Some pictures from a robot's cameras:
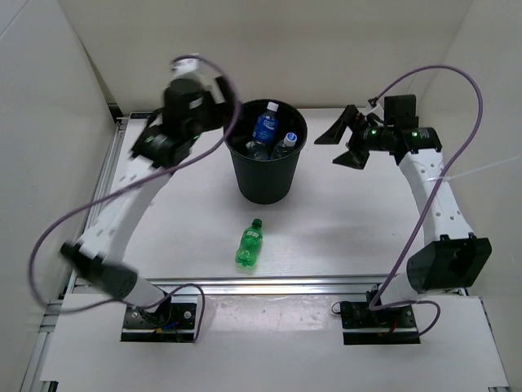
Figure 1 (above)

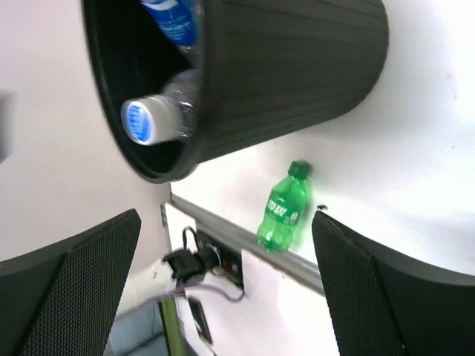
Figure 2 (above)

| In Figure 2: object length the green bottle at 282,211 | 163mm. |
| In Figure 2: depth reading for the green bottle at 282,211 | 459mm. |
